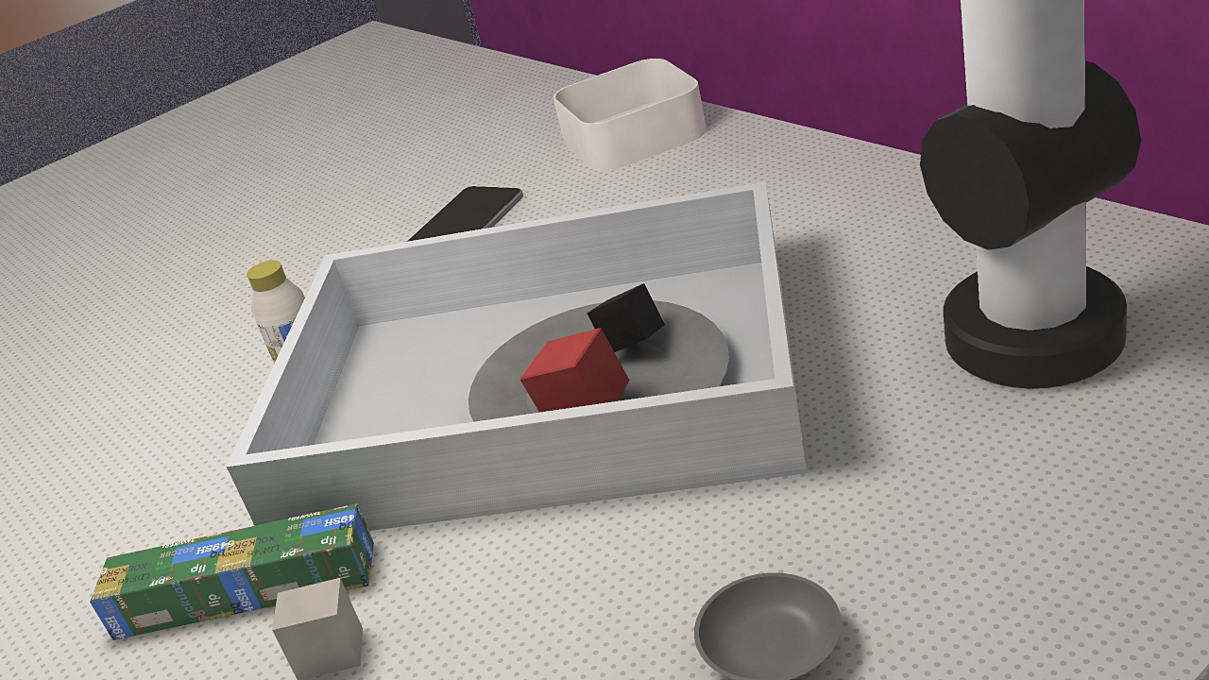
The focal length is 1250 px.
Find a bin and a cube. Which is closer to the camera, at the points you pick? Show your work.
Bin: pixel (636, 127), depth: about 131.6 cm
Cube: pixel (627, 317), depth: about 98.5 cm
Depths: 98.5 < 131.6
Closer to the camera: cube
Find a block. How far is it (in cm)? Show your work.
Location: (575, 373)
Opposite edges: (523, 385), (619, 361)
Apparent size = sqrt((619 - 523)^2 + (385 - 361)^2) = 99 px
Real size: about 7.4 cm
Depth = focal length * real size / apparent size = 1250 * 7.4 / 99 = 93.4 cm
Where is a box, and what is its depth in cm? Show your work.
Location: (230, 571)
Opposite edges: (91, 603), (373, 542)
Apparent size = sqrt((373 - 91)^2 + (603 - 542)^2) = 289 px
Real size: about 19.2 cm
Depth = focal length * real size / apparent size = 1250 * 19.2 / 289 = 83.0 cm
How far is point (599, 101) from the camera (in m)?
1.430
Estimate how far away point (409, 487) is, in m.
0.886
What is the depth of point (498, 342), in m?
1.084
